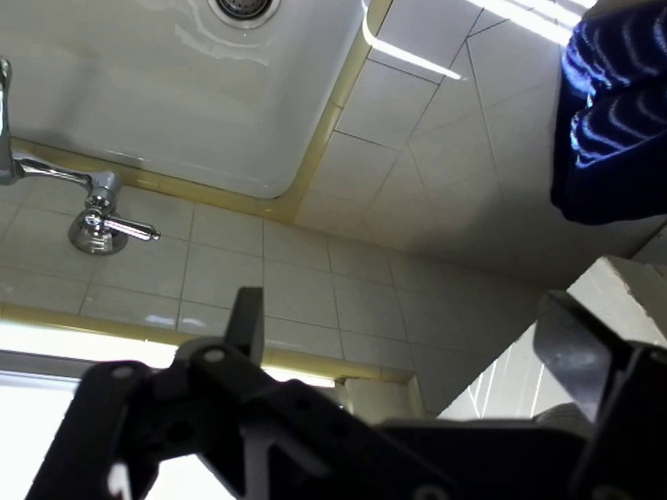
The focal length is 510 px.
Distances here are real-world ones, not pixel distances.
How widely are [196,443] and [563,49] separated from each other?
0.725 meters

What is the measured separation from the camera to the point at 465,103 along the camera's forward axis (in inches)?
28.39

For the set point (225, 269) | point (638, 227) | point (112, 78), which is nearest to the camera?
point (225, 269)

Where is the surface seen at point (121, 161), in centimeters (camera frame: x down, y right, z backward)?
(-13.1, -31.5, -73.7)

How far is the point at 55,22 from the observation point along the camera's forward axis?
2.348 feet

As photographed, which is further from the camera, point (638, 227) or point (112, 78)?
point (638, 227)

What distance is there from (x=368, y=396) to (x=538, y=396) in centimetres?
23.2

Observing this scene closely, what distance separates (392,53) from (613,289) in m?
0.402

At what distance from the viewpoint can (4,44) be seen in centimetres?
71.2

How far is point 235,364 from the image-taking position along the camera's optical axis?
11.1 cm

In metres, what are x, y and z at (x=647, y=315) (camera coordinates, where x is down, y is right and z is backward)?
(0.048, 0.228, -0.387)

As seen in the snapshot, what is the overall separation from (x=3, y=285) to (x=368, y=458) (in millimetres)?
598

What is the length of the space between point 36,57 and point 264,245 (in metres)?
0.436

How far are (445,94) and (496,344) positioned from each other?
0.385 meters

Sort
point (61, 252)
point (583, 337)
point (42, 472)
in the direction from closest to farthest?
1. point (42, 472)
2. point (583, 337)
3. point (61, 252)

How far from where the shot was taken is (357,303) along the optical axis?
2.457ft

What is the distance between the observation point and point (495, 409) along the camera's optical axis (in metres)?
0.512

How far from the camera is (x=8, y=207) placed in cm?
62.3

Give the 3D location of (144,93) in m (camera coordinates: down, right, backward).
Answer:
(-0.247, -0.298, -0.788)

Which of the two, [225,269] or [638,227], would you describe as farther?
[638,227]

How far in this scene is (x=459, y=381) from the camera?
71.5 centimetres

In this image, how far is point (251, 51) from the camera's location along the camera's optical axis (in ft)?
2.590

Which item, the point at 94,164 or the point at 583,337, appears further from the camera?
the point at 94,164
